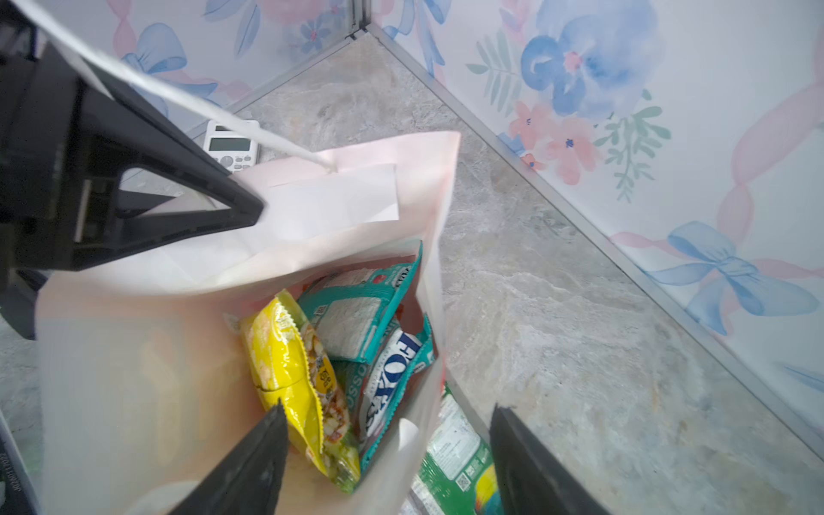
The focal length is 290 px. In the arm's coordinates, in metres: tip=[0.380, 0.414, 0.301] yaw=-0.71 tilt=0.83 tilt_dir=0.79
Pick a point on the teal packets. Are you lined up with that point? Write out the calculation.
Teal packets: pixel (357, 311)
Spot straight below the gripper: (373, 393)
Gap right in the picture ≈ -0.015 m
Gap up in the picture ≈ 0.062 m
Picture right, in the arm's axes = (cos(yaw), sin(yaw)) = (cos(-0.71), sin(-0.71)) = (0.758, -0.652)
Picture up, in the arm's axes = (-sin(yaw), cos(yaw)) = (0.652, 0.758)
Move = gap right × picture right + gap up × picture up = -0.015 × (0.758, -0.652) + 0.062 × (0.652, 0.758) = (0.029, 0.057) m
Goal = tip + move = (0.380, 0.414) + (0.029, 0.057) = (0.409, 0.471) m
Length of the move = √(0.029² + 0.057²) = 0.064 m
Lined up (within 0.02 m)? 0.064 ≥ 0.02, so no
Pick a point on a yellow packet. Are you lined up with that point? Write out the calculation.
Yellow packet: pixel (290, 371)
Spot straight below the gripper: (373, 393)
Gap right in the picture ≈ -0.053 m
Gap up in the picture ≈ 0.016 m
Picture right, in the arm's axes = (cos(yaw), sin(yaw)) = (cos(-0.71), sin(-0.71)) = (0.758, -0.652)
Picture up, in the arm's axes = (-sin(yaw), cos(yaw)) = (0.652, 0.758)
Move = gap right × picture right + gap up × picture up = -0.053 × (0.758, -0.652) + 0.016 × (0.652, 0.758) = (-0.030, 0.047) m
Goal = tip + move = (0.380, 0.414) + (-0.030, 0.047) = (0.350, 0.461) m
Length of the move = √((-0.030)² + 0.047²) = 0.056 m
Lined up (within 0.02 m)? 0.056 ≥ 0.02, so no
